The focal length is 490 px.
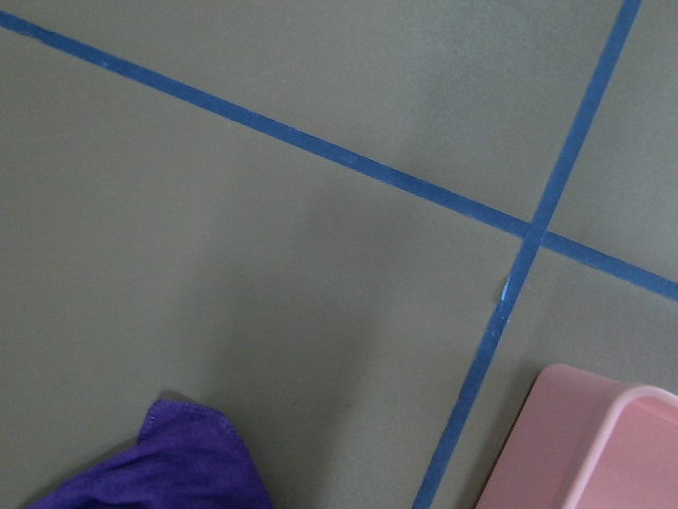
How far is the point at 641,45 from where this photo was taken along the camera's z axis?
291 millimetres

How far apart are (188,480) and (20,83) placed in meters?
0.272

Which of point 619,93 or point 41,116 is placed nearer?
point 619,93

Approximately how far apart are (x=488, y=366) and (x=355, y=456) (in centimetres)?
9.7

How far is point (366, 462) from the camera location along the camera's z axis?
296 mm

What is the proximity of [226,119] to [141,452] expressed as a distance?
0.685 feet

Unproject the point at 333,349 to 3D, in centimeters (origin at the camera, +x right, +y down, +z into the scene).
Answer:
(-0.4, 5.9, 29.9)

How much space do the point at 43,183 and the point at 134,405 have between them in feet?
0.501

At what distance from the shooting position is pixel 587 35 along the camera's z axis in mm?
293

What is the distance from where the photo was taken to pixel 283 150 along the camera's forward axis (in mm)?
304

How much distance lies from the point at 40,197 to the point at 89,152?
1.71 inches

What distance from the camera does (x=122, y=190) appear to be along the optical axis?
31.0 centimetres

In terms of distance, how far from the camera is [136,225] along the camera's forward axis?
30.9 centimetres

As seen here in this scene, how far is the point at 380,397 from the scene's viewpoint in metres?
0.297

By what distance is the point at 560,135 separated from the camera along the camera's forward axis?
29.3 centimetres

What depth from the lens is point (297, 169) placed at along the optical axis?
0.303 metres

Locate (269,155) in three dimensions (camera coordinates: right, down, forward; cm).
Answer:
(-4.4, -6.1, 30.4)

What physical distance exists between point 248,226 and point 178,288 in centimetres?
5.9

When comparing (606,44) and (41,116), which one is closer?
(606,44)

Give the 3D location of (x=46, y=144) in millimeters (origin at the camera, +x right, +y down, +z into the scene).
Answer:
(-189, -70, 314)
